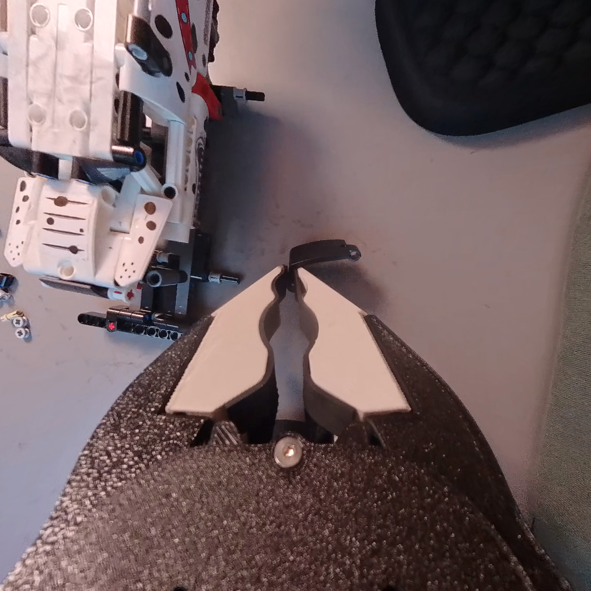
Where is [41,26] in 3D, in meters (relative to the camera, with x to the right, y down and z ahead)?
(-0.088, -0.093, 0.085)

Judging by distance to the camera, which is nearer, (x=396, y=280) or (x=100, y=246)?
(x=100, y=246)

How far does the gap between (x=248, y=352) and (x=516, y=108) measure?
197 millimetres

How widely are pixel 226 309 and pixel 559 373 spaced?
0.189 m

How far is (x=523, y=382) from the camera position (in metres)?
0.155

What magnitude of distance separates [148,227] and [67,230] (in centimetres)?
2.9

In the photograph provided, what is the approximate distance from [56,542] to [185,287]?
12.9 centimetres

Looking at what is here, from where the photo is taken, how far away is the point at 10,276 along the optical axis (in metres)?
0.181

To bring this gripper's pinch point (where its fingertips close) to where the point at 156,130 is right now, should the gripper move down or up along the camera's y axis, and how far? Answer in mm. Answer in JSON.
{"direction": "up", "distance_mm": 63}

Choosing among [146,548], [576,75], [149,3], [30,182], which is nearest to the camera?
[146,548]

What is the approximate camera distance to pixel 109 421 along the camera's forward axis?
0.204 ft

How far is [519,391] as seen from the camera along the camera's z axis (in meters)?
0.155

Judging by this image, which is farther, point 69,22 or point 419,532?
point 69,22

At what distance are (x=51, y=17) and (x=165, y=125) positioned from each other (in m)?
0.041

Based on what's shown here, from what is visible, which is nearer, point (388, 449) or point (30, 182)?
point (388, 449)

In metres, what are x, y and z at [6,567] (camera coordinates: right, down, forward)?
(-0.220, 0.207, 0.189)

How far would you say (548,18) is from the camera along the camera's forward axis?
0.131m

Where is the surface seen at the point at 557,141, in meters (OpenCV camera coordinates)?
(0.159, -0.093, 0.150)

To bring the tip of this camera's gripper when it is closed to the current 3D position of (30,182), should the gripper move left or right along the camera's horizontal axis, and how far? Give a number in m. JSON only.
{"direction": "left", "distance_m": 0.112}

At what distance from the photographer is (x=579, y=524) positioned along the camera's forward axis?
128 millimetres

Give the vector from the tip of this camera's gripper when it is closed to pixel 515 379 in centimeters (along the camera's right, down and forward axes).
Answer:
(13.8, 6.7, 0.3)

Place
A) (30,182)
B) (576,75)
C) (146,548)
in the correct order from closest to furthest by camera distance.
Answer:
(146,548), (30,182), (576,75)

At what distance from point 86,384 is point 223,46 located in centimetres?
25.6

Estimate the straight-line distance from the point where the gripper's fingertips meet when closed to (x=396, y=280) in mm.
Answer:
67

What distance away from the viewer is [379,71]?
0.159 metres

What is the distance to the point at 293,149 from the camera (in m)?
0.165

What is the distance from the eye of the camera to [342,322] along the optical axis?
9.4cm
